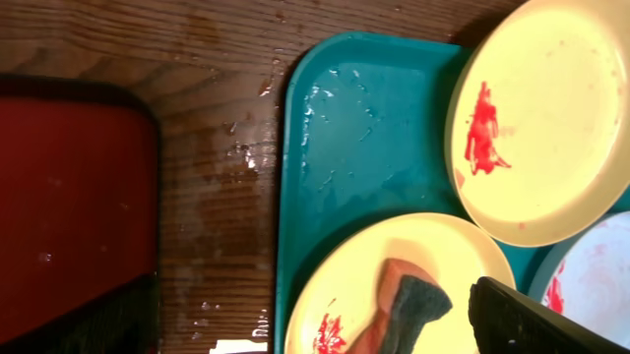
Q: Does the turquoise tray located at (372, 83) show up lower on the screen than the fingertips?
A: No.
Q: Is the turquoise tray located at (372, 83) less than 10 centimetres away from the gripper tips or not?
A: No.
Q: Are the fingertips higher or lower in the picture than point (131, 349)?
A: Higher.
